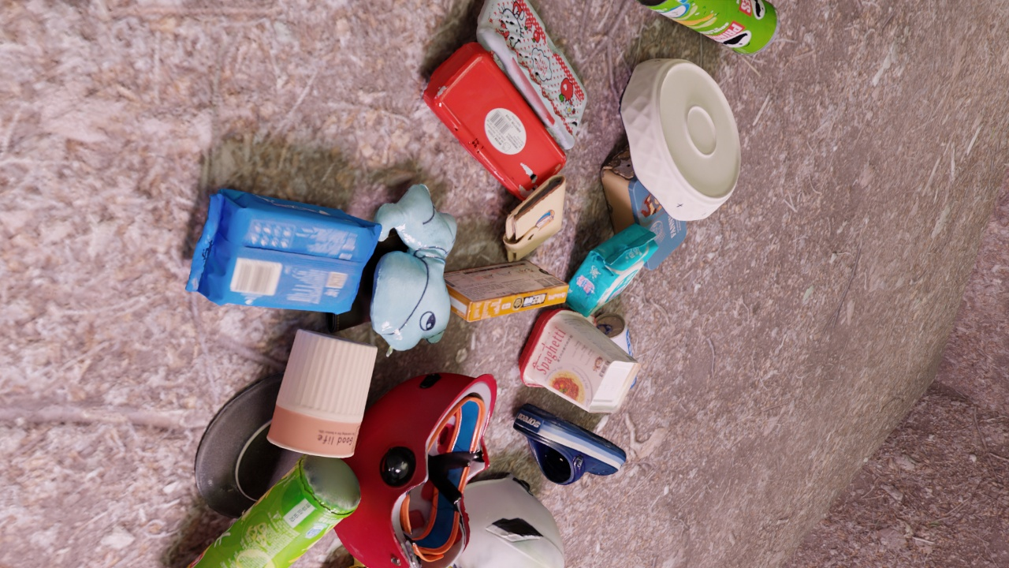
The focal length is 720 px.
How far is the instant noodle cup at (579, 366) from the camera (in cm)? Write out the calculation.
Opposite edges: (526, 339), (632, 385)
Actual span ≈ 15.2 cm
Span in pixels = √((632 - 526)² + (385 - 339)²) = 116 px
Depth = focal length × actual span / span in pixels = 720 × 15.2 / 116 = 94.3 cm
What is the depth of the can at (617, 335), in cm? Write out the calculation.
Opposite edges: (595, 320), (633, 353)
Actual span ≈ 7.5 cm
Span in pixels = √((633 - 595)² + (353 - 320)²) = 50 px
Depth = focal length × actual span / span in pixels = 720 × 7.5 / 50 = 108.0 cm
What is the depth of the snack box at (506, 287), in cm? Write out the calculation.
Opposite edges: (450, 304), (566, 283)
Actual span ≈ 13.4 cm
Span in pixels = √((566 - 450)² + (304 - 283)²) = 118 px
Depth = focal length × actual span / span in pixels = 720 × 13.4 / 118 = 81.8 cm
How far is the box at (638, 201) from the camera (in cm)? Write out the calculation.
Opposite edges: (603, 166), (670, 253)
Actual span ≈ 14.7 cm
Span in pixels = √((670 - 603)² + (253 - 166)²) = 110 px
Depth = focal length × actual span / span in pixels = 720 × 14.7 / 110 = 96.2 cm
